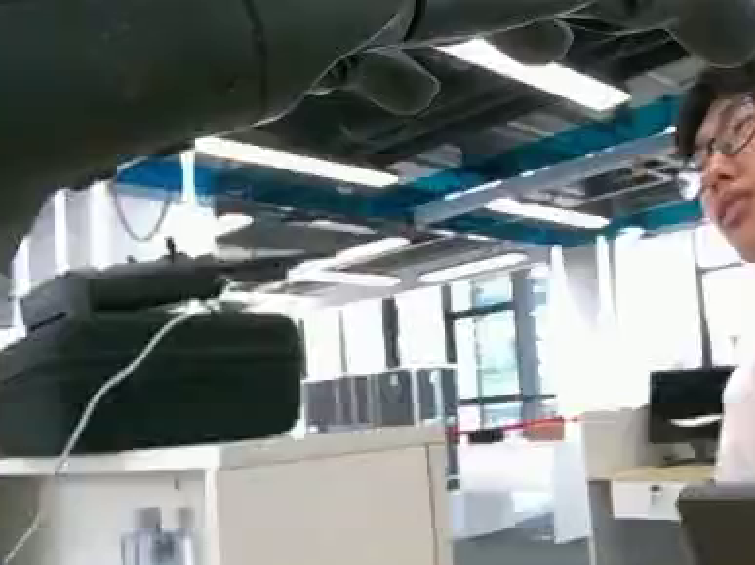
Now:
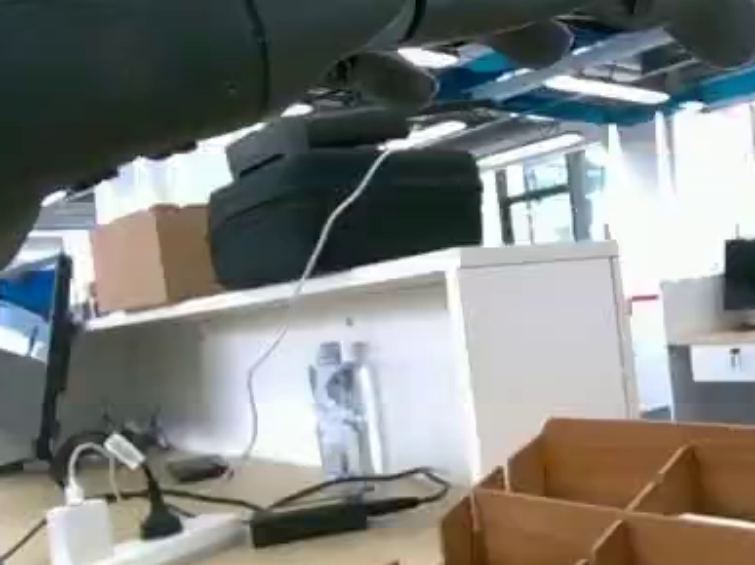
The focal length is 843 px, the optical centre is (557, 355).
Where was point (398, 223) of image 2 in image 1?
[186, 396]
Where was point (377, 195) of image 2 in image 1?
[159, 368]
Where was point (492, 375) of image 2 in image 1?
out of view
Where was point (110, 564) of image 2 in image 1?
out of view
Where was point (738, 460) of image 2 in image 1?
out of view
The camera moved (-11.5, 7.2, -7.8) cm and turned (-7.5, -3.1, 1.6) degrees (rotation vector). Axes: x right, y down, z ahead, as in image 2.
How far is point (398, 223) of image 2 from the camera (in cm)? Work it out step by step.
Same point in image 1: (186, 396)
Lens distortion: small
Without the rotation = (186, 396) rotated by (7.5, 3.1, -1.6) degrees = (239, 295)
Parallax in x = 239 - 398 = -159 px
Pixels from centre = 239 - 557 = -318 px
Depth = (focal length * move right - pixels from centre * move ahead) / parallax = (843 * (-11.5) - (-318) * (-7.8)) / (-159) = (-9694.5 - 2480.4) / (-159) = -12174.9 / (-159) = 76.6 cm
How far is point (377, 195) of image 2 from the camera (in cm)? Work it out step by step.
Same point in image 1: (159, 368)
Lens distortion: small
Without the rotation = (159, 368) rotated by (7.5, 3.1, -1.6) degrees = (210, 269)
Parallax in x = 210 - 377 = -167 px
Pixels from centre = 210 - 557 = -347 px
Depth = (focal length * move right - pixels from centre * move ahead) / parallax = (843 * (-11.5) - (-347) * (-7.8)) / (-167) = (-9694.5 - 2706.6) / (-167) = -12401.1 / (-167) = 74.3 cm
